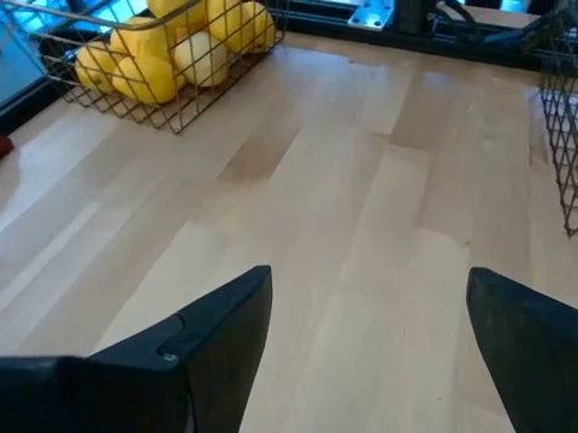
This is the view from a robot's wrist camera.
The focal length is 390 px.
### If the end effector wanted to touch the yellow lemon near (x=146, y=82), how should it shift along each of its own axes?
195 mm to the left; 53 mm up; 305 mm forward

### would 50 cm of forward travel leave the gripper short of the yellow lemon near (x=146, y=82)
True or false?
False

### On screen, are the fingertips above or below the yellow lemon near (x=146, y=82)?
Below

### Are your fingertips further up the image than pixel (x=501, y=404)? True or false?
True

